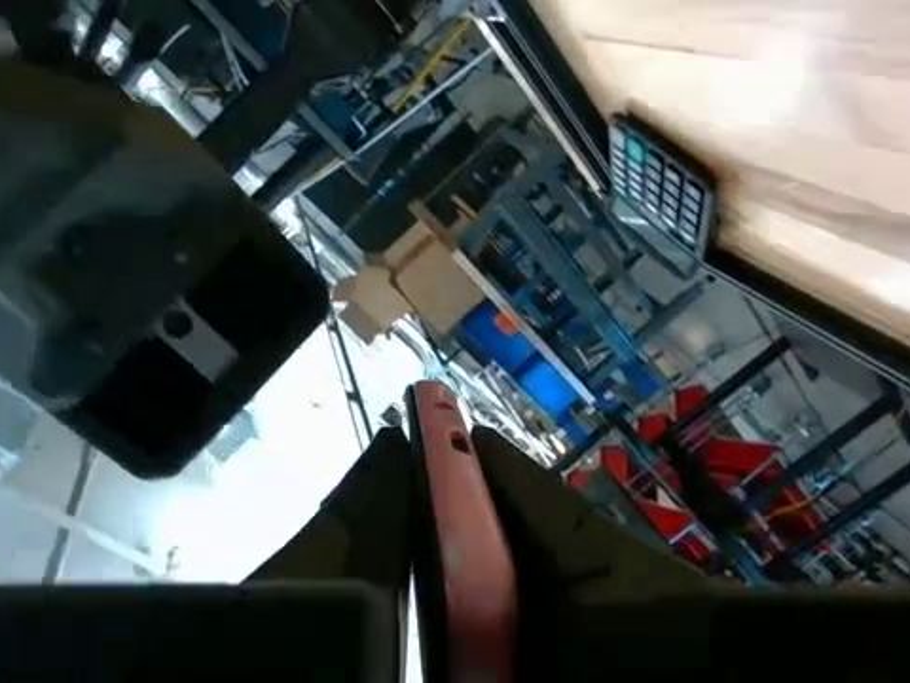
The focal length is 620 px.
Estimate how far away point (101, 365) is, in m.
0.14
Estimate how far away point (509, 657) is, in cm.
6.5
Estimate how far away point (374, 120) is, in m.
1.14
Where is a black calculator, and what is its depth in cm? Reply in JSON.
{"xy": [664, 186], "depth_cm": 55.2}
